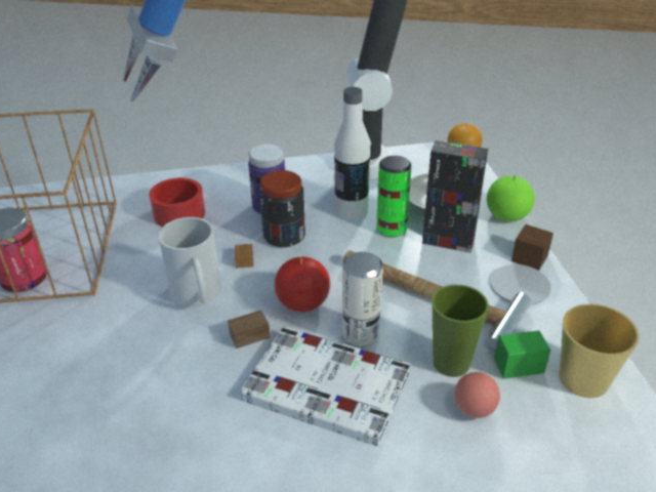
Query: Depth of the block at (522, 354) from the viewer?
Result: Roughly 0.889 meters.
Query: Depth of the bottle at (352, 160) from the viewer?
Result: Roughly 1.132 meters.
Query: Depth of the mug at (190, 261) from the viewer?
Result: Roughly 0.980 meters.
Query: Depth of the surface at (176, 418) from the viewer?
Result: Roughly 0.870 meters.
